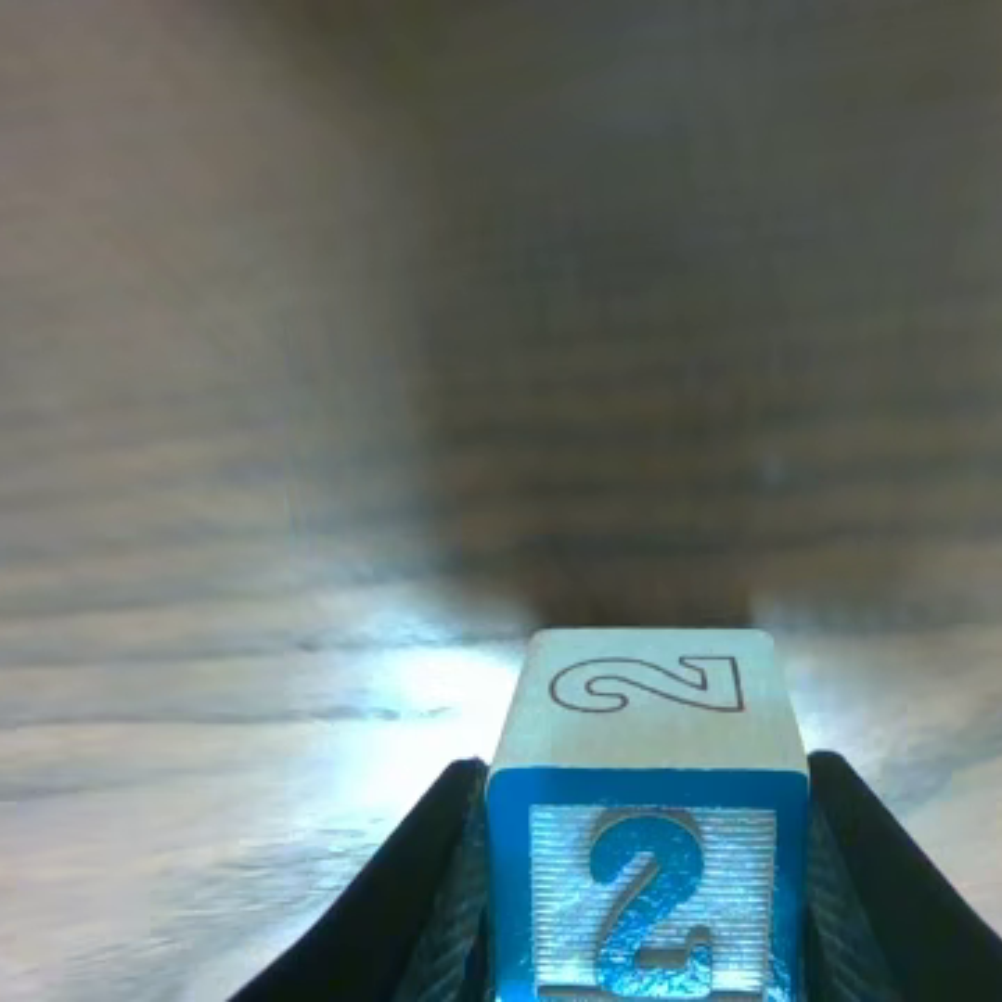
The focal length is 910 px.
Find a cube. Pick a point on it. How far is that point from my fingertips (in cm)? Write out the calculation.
Where the fingertips would meet: pixel (630, 828), depth ≈ 9.5 cm
Cube: pixel (649, 766), depth ≈ 8.0 cm
Ahead = object depth - fingertip depth = 8.0 - 9.5 = -1.5 cm
Right of the fingertips ≈ 0.2 cm
Down from the fingertips ≈ -1.1 cm
Distance = sqrt(ahead^2 + right^2 + down^2) = sqrt((-1.5)^2 + 0.2^2 + (-1.1)^2) = 1.9 cm
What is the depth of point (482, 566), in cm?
12.6
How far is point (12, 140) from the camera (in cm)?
11.8
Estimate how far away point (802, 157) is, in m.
0.115
